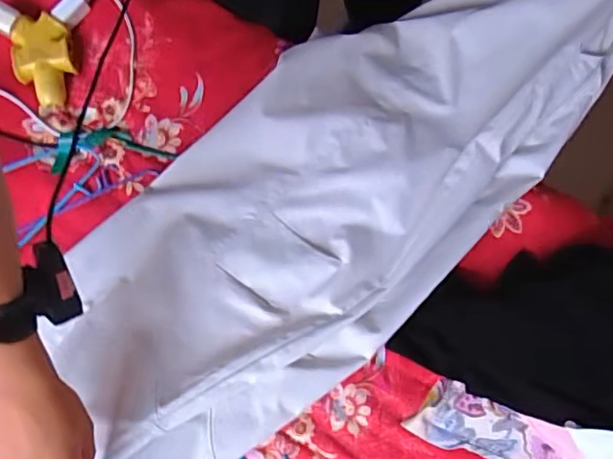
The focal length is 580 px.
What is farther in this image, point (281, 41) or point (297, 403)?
point (281, 41)

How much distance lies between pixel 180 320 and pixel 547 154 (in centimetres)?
44.4

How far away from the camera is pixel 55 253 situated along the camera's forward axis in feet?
1.586

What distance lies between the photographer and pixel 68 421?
19.66 inches

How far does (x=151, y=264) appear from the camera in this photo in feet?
2.119

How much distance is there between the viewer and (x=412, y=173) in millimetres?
669

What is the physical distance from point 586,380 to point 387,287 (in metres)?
0.215

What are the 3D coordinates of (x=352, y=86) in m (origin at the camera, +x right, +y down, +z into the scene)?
(0.052, -0.166, 0.697)

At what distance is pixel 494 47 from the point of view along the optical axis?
0.689 metres

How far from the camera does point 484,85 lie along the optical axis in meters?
0.683

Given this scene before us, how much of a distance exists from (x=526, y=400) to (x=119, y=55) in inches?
23.93

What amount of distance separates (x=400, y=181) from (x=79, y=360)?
0.408m

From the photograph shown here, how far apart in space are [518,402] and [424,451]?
4.48 inches

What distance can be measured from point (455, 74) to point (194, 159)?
1.056ft

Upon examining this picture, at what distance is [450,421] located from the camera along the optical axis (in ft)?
2.015

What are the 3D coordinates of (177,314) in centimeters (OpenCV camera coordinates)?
(-14.3, 9.5, 62.7)

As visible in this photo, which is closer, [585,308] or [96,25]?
[585,308]

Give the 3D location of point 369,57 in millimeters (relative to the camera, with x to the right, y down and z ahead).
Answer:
(73, -204, 712)

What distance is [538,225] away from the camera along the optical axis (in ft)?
2.209

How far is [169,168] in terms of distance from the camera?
0.689 metres

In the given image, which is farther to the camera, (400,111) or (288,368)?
(400,111)
